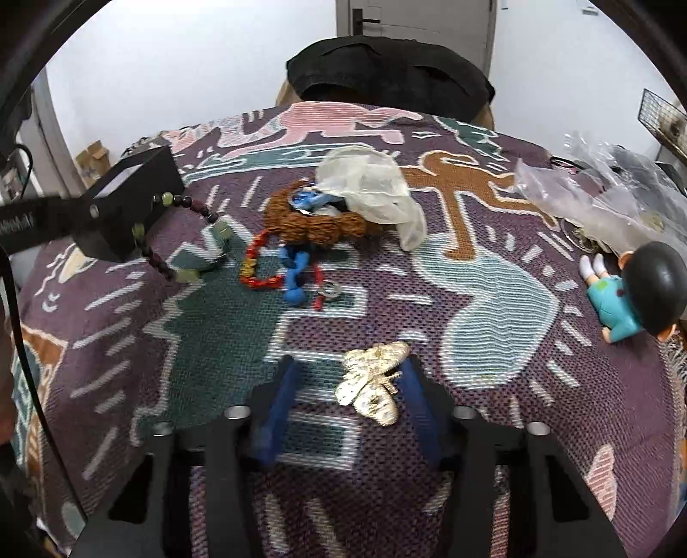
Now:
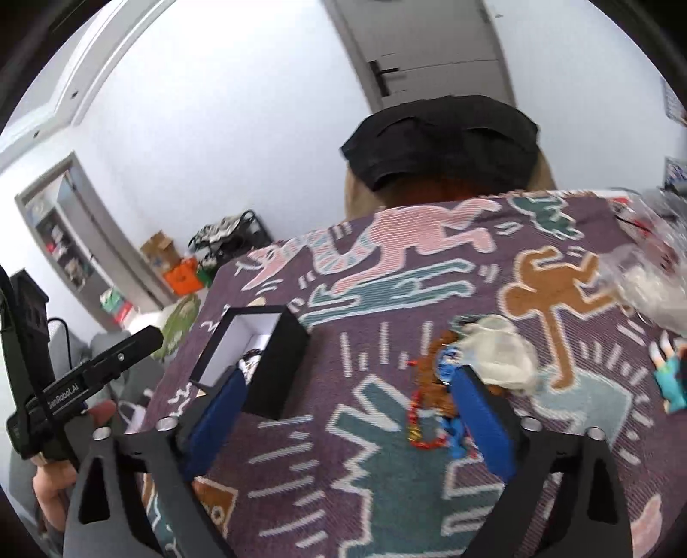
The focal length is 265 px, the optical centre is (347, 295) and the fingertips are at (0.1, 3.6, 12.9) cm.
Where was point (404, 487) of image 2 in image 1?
[217, 335]
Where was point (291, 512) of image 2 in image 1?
[101, 364]
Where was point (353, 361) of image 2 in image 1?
[214, 205]
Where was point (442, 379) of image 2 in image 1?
[292, 204]
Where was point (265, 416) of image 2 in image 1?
[115, 261]
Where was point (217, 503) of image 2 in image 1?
[50, 361]
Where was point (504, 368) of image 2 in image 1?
[371, 195]
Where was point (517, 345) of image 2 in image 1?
[391, 171]
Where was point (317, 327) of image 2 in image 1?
[194, 182]
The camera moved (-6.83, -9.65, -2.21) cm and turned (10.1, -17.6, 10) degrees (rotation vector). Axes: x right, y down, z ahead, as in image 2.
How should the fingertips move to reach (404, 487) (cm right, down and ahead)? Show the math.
Same point in image 1: (217, 335)
Lens distortion: too large to triangulate
Depth ≈ 16.7 cm
Right of the camera ≈ 4.5 cm
Down from the camera ≈ 15.4 cm
Offset = (right, down, depth) − fingertips = (4.5, 15.4, 16.7) − (0.1, 3.6, 12.9) = (4.4, 11.8, 3.8) cm
If I closed now, would that point be between the fingertips? no
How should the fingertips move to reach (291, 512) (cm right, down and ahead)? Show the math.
Same point in image 1: (101, 364)
Lens distortion: too large to triangulate
Depth ≈ 17.5 cm
Right of the camera ≈ -5.1 cm
Down from the camera ≈ 19.6 cm
Offset = (right, down, depth) − fingertips = (-5.1, 19.6, 17.5) − (0.1, 3.6, 12.9) = (-5.2, 16.0, 4.6) cm
If I closed now, would that point be between the fingertips? no
